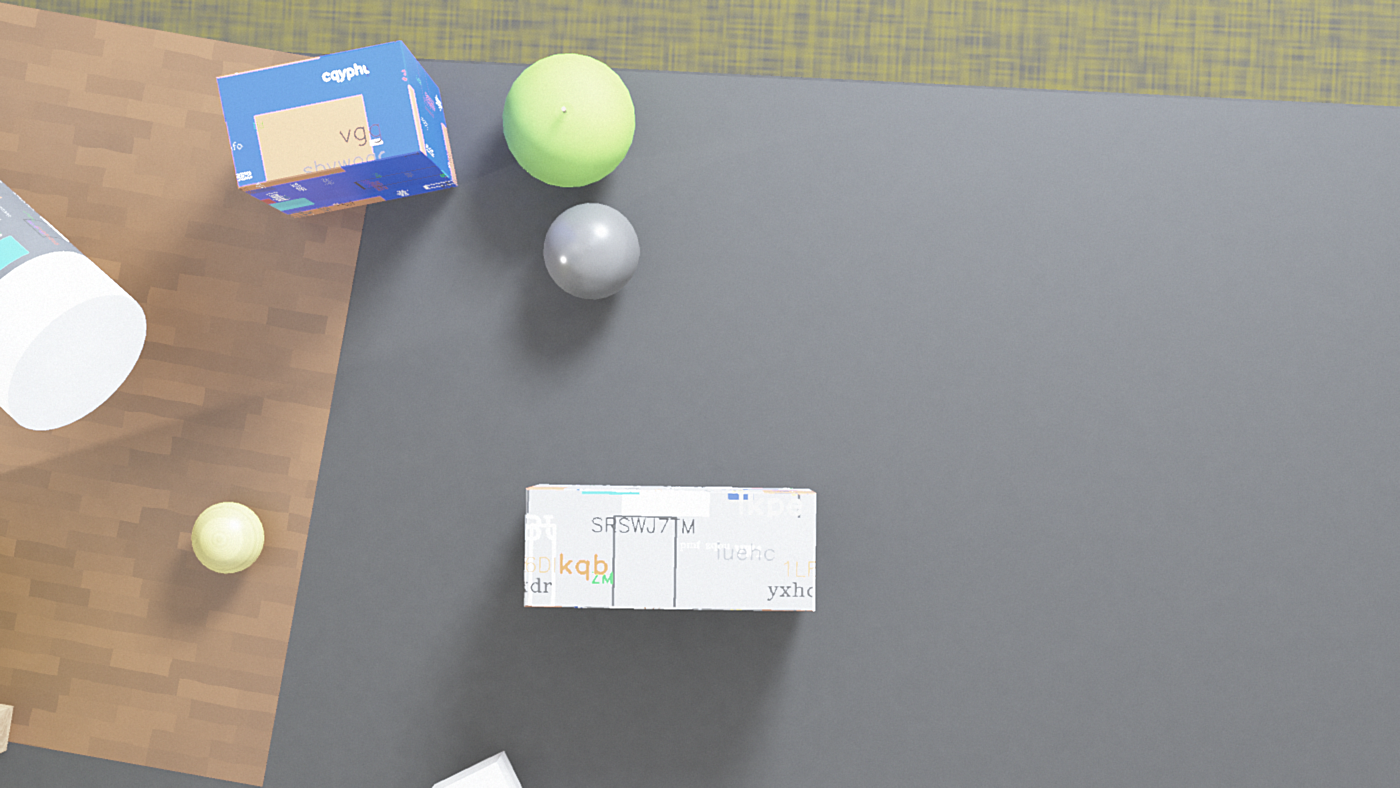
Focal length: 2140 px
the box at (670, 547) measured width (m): 0.07
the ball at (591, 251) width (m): 0.06
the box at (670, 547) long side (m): 0.16
